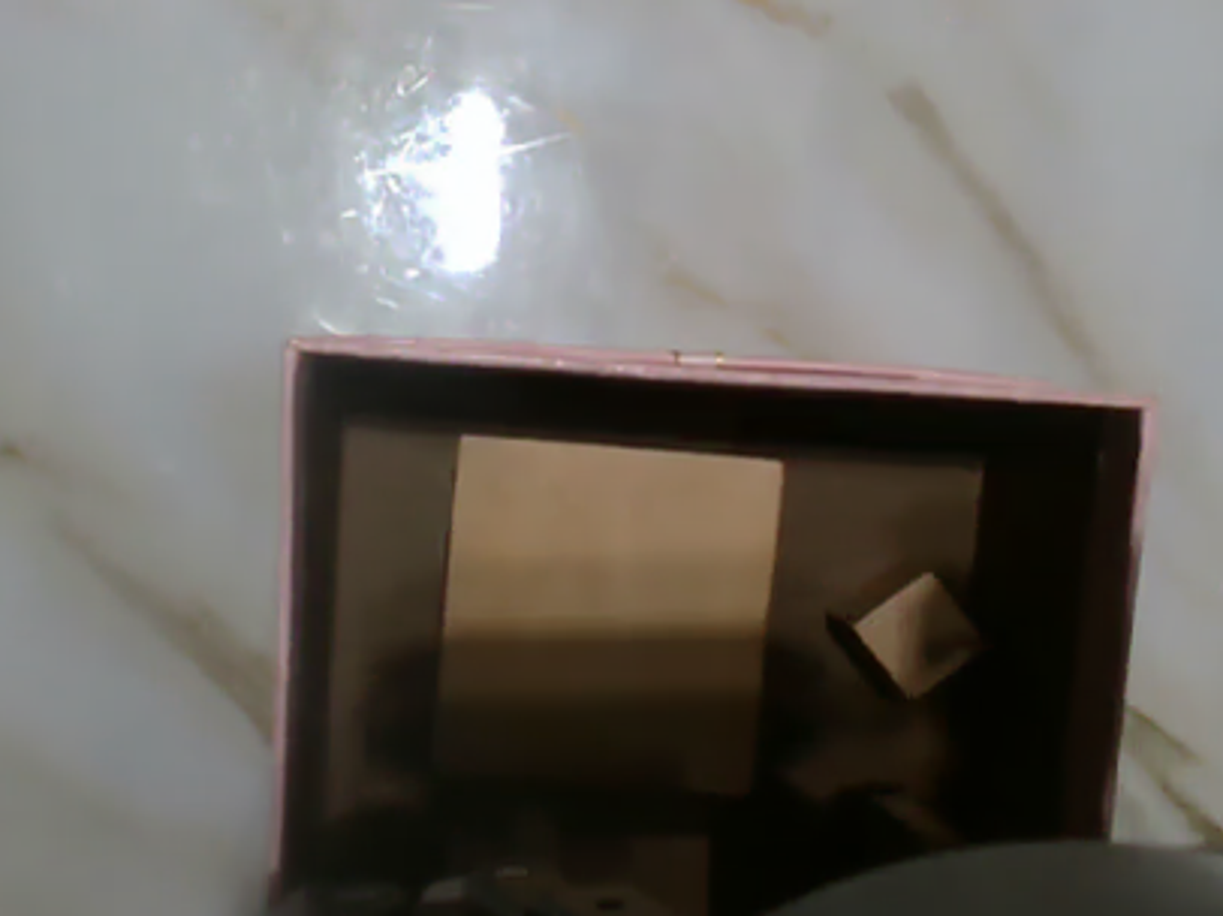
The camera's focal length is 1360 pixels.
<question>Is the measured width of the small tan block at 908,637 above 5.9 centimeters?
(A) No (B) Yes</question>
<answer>A</answer>
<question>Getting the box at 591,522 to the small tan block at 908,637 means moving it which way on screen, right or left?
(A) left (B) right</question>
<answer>B</answer>
